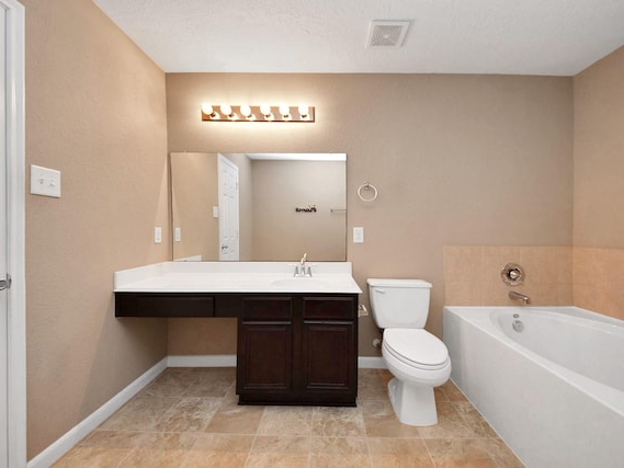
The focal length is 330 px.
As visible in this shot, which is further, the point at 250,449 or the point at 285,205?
the point at 285,205

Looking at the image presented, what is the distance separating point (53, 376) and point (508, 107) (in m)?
3.31

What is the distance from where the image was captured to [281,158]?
2603mm

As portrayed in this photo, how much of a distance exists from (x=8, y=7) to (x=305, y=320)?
1949 mm

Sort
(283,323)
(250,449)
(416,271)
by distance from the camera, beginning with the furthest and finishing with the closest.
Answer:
(416,271) > (283,323) > (250,449)

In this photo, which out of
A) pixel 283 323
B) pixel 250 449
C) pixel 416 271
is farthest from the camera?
pixel 416 271

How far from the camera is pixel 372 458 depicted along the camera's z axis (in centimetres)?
159

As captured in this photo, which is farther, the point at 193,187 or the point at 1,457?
the point at 193,187

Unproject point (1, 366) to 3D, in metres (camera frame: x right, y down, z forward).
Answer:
(-1.21, 0.52, 1.33)

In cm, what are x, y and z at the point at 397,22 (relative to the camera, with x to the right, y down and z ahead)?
(49, -121, 190)

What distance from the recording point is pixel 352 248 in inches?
102

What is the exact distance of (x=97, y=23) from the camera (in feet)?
6.05

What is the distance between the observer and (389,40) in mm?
2065

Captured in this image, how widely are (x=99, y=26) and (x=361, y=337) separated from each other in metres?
2.60

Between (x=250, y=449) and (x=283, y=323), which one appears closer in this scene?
(x=250, y=449)

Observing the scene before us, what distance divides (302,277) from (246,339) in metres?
0.64

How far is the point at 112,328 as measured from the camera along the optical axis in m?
2.00

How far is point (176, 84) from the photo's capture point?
261cm

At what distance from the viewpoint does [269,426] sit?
1.86 metres

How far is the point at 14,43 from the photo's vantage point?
4.49 feet

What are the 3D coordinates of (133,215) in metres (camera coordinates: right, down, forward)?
(-1.15, -0.12, 2.18)

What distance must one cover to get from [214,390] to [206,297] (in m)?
0.74

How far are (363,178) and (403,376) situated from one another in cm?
144
